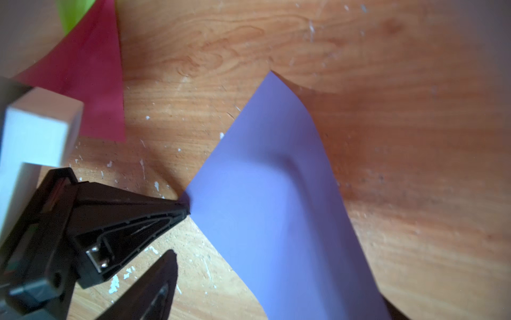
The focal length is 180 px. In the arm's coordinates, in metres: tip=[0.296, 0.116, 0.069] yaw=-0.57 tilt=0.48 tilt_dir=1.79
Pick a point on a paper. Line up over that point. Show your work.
Paper: at (267, 207)
Going straight down, the gripper lands at: (275, 214)
Error right in the picture ≈ -0.008 m
Error up in the picture ≈ 0.005 m
Picture right, in the arm's axes = (cos(yaw), sin(yaw)) = (cos(-0.57), sin(-0.57)) = (0.842, -0.540)
Picture up, in the arm's axes = (-sin(yaw), cos(yaw)) = (0.540, 0.842)
Move = error right × picture right + error up × picture up = -0.008 × (0.842, -0.540) + 0.005 × (0.540, 0.842) = (-0.004, 0.009) m
New position = tip + move = (0.296, 0.116) + (-0.004, 0.009) = (0.292, 0.125) m
Distance to move = √((-0.004)² + 0.009²) = 0.010 m
Lined up already (within 0.02 m)? 0.010 < 0.02, so yes
